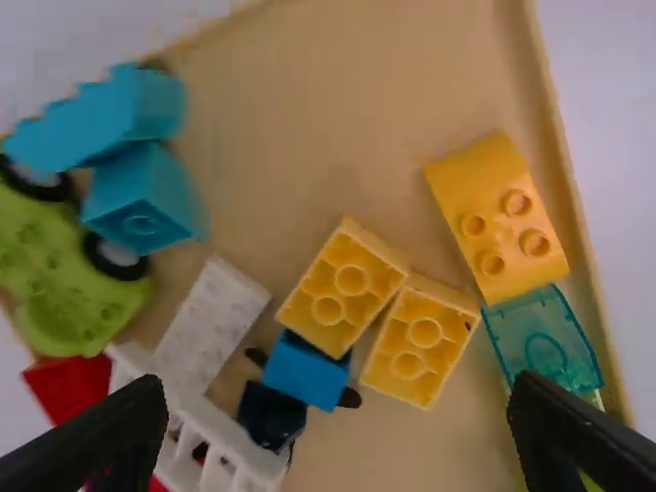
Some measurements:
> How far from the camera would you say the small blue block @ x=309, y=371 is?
The distance from the camera to the small blue block @ x=309, y=371 is 0.162 meters.
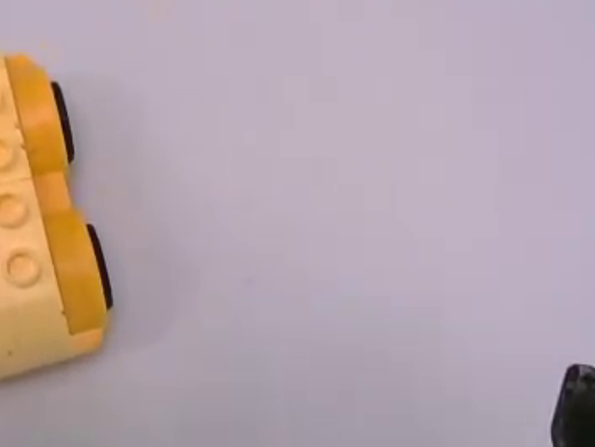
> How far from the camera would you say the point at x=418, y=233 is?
The distance from the camera to the point at x=418, y=233 is 0.252 meters.
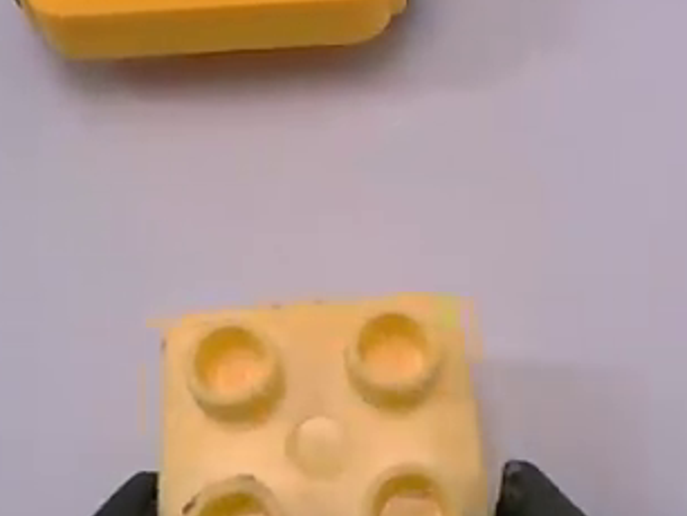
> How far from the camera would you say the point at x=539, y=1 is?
The distance from the camera to the point at x=539, y=1 is 0.142 meters.
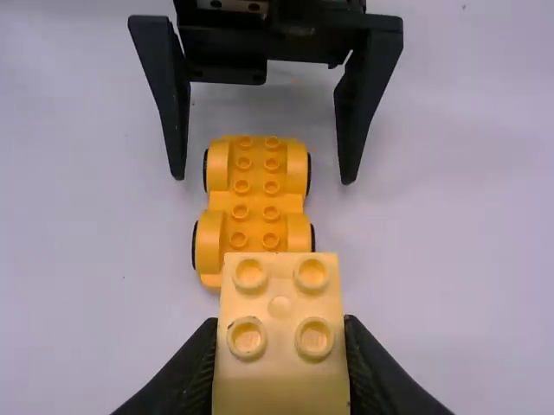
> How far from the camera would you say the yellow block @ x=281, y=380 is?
The distance from the camera to the yellow block @ x=281, y=380 is 0.080 meters.
